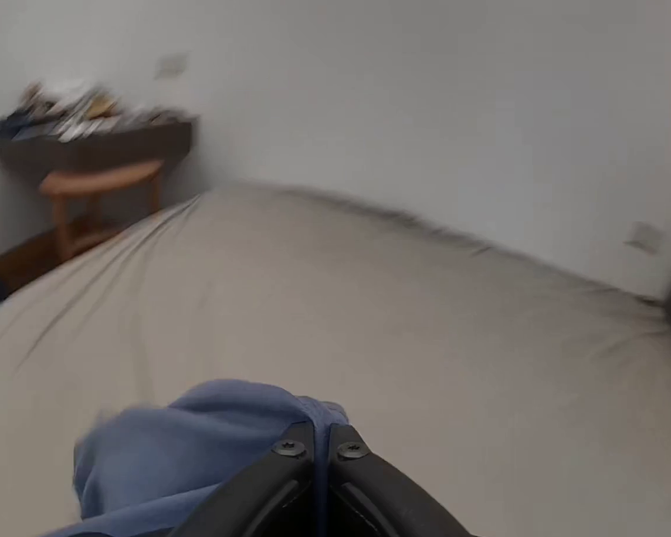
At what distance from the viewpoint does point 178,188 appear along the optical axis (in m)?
1.510

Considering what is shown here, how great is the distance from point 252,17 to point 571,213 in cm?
146.3

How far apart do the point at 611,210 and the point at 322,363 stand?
124.0 centimetres

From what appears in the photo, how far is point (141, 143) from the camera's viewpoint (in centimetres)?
109.1

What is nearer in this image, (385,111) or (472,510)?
(472,510)

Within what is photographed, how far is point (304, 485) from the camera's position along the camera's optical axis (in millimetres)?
76

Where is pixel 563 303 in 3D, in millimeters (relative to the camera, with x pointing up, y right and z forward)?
(-106, 725, 900)

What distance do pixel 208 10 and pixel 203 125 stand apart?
536 millimetres

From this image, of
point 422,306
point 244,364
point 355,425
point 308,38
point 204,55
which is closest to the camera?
point 355,425

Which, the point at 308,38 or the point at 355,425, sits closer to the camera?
the point at 355,425

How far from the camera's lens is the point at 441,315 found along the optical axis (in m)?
0.742

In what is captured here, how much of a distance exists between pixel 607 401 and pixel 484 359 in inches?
12.90

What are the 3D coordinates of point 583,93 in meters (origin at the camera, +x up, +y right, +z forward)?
(0.626, 0.882, 0.865)

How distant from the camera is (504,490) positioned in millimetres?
369

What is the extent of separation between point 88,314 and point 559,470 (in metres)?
0.895

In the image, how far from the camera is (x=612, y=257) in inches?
41.74

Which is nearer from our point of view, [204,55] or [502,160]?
[502,160]

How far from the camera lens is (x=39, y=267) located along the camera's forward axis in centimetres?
137.7

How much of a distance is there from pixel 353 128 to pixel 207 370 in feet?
3.300

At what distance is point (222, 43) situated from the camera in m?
1.152

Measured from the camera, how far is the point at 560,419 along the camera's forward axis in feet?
1.621

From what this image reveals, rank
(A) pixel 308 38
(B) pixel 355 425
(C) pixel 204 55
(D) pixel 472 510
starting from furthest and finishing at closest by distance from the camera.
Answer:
1. (C) pixel 204 55
2. (A) pixel 308 38
3. (B) pixel 355 425
4. (D) pixel 472 510

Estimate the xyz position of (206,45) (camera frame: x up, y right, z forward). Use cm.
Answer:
(97.2, -54.8, 116.9)
